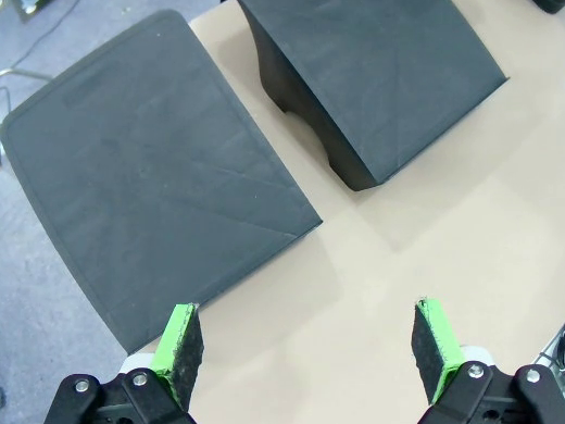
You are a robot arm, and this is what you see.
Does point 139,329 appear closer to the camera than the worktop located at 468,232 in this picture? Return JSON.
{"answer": true}
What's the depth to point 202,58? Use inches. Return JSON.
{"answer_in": 13.0}
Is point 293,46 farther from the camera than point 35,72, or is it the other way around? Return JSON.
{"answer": "point 35,72"}
